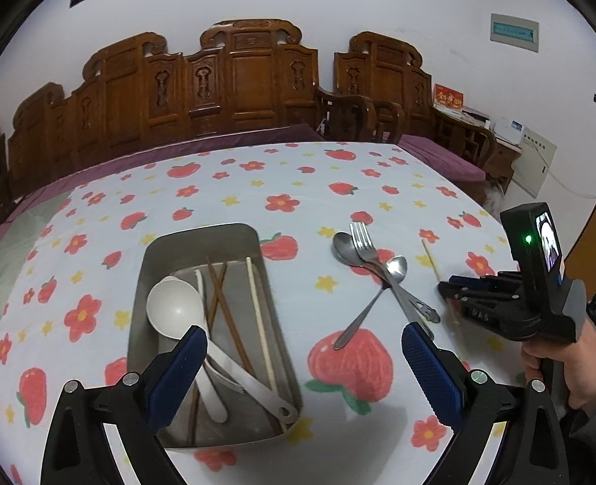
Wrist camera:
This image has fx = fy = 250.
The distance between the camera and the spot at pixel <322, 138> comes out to 104.6 centimetres.
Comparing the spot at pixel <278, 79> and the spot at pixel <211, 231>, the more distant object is the spot at pixel <278, 79>.
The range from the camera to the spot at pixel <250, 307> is 23.9 centimetres.
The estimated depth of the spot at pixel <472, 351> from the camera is 19.7 centimetres.
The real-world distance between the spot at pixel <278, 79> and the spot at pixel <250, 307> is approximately 123.2 centimetres.
